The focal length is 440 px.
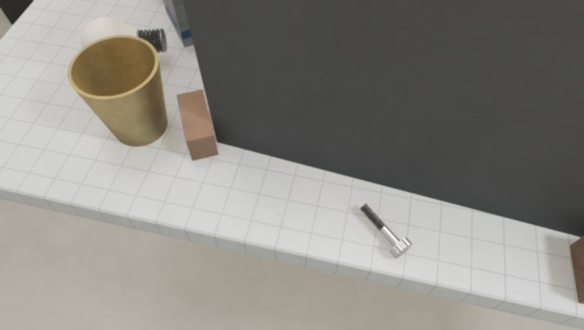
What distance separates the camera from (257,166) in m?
0.425

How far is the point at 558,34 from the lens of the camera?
0.240 m

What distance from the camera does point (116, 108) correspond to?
1.229 feet

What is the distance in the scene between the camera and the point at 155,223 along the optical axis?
0.394 m

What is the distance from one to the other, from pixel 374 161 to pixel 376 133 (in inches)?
1.55

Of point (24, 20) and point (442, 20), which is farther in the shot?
point (24, 20)

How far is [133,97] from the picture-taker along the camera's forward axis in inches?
14.55

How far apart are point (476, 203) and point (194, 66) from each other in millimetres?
325

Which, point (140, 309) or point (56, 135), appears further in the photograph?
point (140, 309)

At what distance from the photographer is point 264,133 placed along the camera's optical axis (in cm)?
40.2

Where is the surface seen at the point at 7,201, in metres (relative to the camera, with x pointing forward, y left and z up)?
(1.338, 0.856, -0.111)

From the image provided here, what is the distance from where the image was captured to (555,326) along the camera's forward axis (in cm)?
114.5

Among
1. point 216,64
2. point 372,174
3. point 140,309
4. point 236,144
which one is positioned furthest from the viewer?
point 140,309

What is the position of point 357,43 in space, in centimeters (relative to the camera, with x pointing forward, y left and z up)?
(28.6, -4.2, 7.8)

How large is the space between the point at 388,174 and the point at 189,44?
277 mm

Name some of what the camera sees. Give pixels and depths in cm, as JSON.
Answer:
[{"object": "block", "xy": [197, 125], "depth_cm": 41.1}, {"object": "cup", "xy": [120, 75], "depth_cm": 42.9}, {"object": "bolt", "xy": [388, 233], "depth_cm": 37.3}]

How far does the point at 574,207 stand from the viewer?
355mm

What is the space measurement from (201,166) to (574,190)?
31.4 cm
